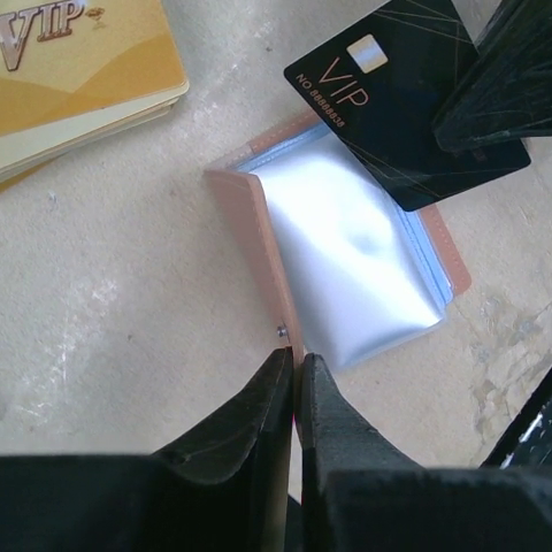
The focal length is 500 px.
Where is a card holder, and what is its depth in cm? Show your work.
Location: (346, 307)
Edges: (287, 123), (393, 345)
Span in pixels = √((393 − 287)² + (345 − 123)²) = 246 px
True span ≈ 10.2 cm
Distance from the camera = focal length × true span / span in pixels = 500 × 10.2 / 246 = 20.7 cm
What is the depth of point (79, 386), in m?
0.201
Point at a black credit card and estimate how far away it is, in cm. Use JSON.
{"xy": [376, 79], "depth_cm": 15.9}
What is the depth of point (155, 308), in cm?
20.3
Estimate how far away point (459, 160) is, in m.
0.179
